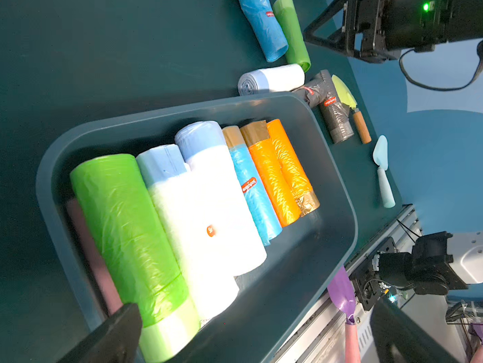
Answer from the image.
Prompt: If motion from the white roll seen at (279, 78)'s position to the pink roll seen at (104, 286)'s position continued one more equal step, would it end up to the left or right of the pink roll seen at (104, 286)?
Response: left

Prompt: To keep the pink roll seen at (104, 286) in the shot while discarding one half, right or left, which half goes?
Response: right

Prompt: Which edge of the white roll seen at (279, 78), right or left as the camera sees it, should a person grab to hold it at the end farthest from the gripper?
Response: right

